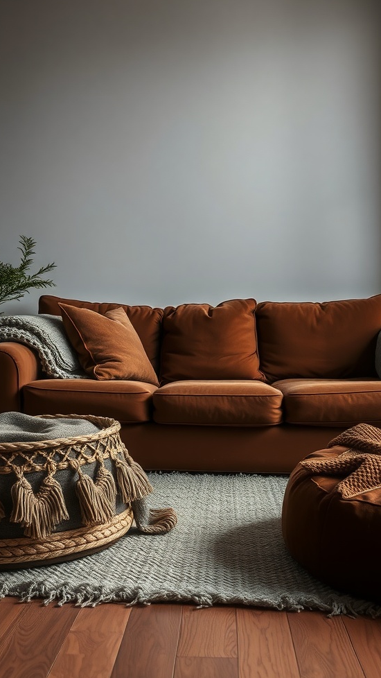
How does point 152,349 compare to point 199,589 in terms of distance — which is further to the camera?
point 152,349

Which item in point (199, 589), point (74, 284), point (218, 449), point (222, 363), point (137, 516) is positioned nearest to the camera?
point (199, 589)

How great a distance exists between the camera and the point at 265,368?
339 cm

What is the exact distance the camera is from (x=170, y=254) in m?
3.82

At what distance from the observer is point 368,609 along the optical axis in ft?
4.64

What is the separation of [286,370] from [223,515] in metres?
1.34

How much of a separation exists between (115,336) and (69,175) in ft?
4.57

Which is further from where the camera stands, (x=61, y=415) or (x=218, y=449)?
(x=218, y=449)

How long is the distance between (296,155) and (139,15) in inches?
52.6

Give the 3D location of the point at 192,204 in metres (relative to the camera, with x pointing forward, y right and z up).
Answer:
(3.83, 0.01, 0.85)

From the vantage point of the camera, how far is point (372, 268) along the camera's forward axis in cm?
377

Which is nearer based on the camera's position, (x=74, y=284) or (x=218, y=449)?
(x=218, y=449)

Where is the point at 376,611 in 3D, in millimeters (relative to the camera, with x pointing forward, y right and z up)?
(1408, 433, -634)

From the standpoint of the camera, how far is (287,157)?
3.79m

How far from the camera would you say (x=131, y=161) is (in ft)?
12.6

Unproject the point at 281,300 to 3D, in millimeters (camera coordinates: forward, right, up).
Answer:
(3795, 572, 242)

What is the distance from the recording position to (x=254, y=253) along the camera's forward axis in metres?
3.80

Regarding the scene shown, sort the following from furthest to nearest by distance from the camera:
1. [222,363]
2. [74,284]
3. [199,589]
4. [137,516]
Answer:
[74,284], [222,363], [137,516], [199,589]

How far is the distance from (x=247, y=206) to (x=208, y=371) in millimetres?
1172

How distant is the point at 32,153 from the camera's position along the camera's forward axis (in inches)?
153

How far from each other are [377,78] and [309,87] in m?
0.42

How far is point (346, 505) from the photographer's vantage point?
1.51 meters

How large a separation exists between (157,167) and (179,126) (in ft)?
0.96
